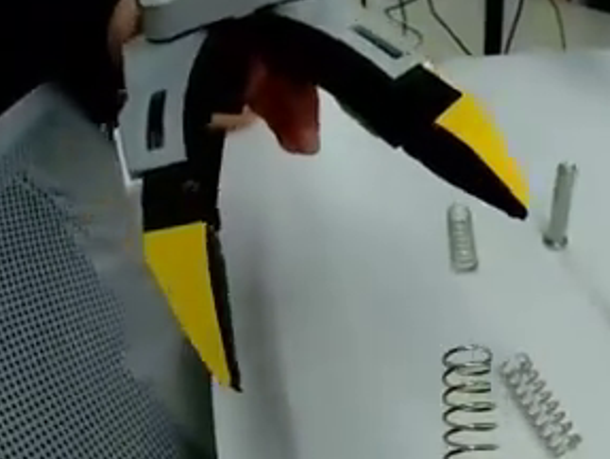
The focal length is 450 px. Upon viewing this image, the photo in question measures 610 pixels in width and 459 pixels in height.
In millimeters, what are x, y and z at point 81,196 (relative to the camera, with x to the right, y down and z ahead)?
(-141, -24, 255)

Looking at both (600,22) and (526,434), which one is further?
(600,22)

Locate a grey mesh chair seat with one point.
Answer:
(18,423)

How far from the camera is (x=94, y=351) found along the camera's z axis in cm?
21.2

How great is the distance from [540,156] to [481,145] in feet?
0.758

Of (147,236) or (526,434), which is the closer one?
(147,236)

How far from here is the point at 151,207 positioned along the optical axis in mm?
136

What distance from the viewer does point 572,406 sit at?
167 mm

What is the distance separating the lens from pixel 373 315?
0.245 m

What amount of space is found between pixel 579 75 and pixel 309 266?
435mm

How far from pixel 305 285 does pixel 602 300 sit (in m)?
0.178

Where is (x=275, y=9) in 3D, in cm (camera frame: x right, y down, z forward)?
(-1.8, -8.6, 16.6)

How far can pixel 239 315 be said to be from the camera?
27.3cm

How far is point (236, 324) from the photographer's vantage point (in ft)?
0.878

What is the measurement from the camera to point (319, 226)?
0.321 metres

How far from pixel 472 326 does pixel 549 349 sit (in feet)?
0.140

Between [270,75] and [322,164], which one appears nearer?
[270,75]

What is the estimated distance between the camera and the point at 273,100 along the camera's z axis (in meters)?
0.197
